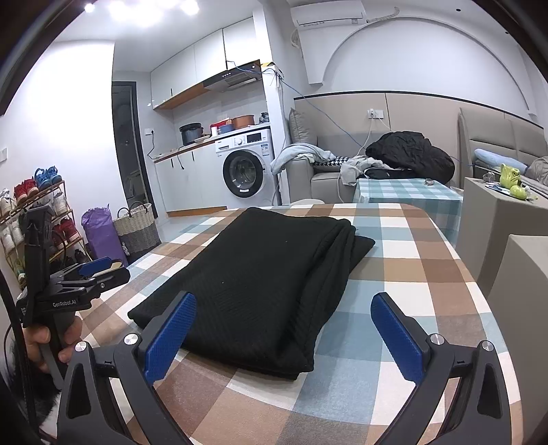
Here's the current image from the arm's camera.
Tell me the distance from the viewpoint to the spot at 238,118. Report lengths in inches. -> About 76.5 inches.
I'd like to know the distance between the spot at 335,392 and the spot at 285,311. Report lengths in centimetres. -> Just about 10.6 centimetres.
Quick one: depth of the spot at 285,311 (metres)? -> 0.224 metres from the camera.
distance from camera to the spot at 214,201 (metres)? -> About 2.447 metres from the camera.
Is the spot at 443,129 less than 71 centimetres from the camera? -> no
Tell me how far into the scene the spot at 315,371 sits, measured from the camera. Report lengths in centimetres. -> 16.4 centimetres from the camera.
